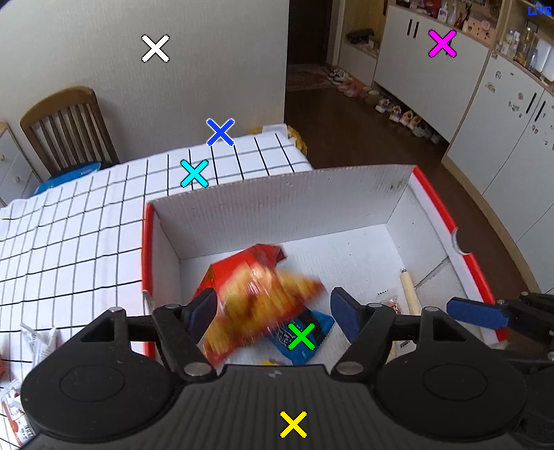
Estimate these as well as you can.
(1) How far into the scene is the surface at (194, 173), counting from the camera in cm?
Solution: ~34.8 centimetres
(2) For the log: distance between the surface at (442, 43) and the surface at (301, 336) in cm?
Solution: ~179.9 centimetres
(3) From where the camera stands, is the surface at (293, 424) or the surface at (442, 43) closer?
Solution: The surface at (293, 424)
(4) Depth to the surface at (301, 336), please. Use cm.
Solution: ~19.8 centimetres
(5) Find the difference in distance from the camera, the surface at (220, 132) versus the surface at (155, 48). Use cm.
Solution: ~39.1 centimetres
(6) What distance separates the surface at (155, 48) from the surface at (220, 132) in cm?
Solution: ~47.1 centimetres
